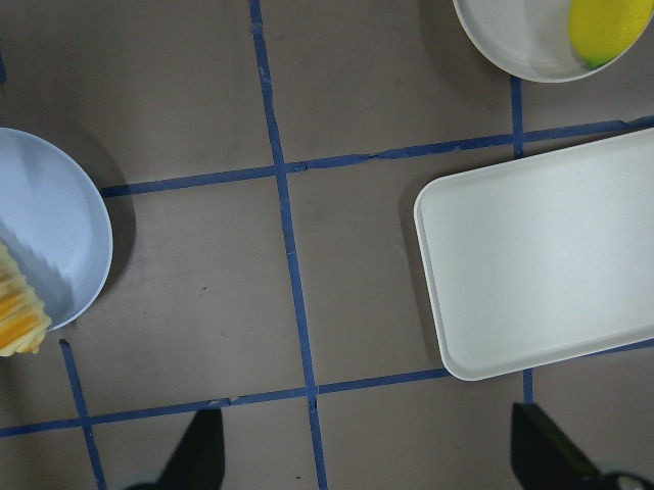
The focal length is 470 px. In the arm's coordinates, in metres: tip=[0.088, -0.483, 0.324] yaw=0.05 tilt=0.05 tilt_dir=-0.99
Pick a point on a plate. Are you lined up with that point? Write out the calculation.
Plate: at (55, 227)
Where the gripper would land: (332, 256)
Gap right in the picture ~ -0.273 m
Gap up in the picture ~ 0.039 m
Picture right, in the arm's axes = (cos(yaw), sin(yaw)) = (cos(0.05), sin(0.05)) = (0.999, 0.050)
Picture up, in the arm's axes = (-sin(yaw), cos(yaw)) = (-0.050, 0.999)
Move = gap right * picture right + gap up * picture up = -0.273 * (0.999, 0.050) + 0.039 * (-0.050, 0.999) = (-0.275, 0.025) m
New position = tip + move = (0.088, -0.483) + (-0.275, 0.025) = (-0.187, -0.458) m
Distance to move = sqrt((-0.275)**2 + 0.025**2) = 0.276 m
Lined up (within 0.02 m)? 0.276 >= 0.02, so no
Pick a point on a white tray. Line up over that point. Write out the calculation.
White tray: at (536, 244)
Where the gripper would land: (332, 256)
Gap right in the picture ~ 0.213 m
Gap up in the picture ~ 0.008 m
Picture right, in the arm's axes = (cos(yaw), sin(yaw)) = (cos(0.05), sin(0.05)) = (0.999, 0.050)
Picture up, in the arm's axes = (-sin(yaw), cos(yaw)) = (-0.050, 0.999)
Move = gap right * picture right + gap up * picture up = 0.213 * (0.999, 0.050) + 0.008 * (-0.050, 0.999) = (0.212, 0.019) m
New position = tip + move = (0.088, -0.483) + (0.212, 0.019) = (0.300, -0.464) m
Distance to move = sqrt(0.212**2 + 0.019**2) = 0.213 m
Already lined up (within 0.02 m)? 0.213 >= 0.02, so no
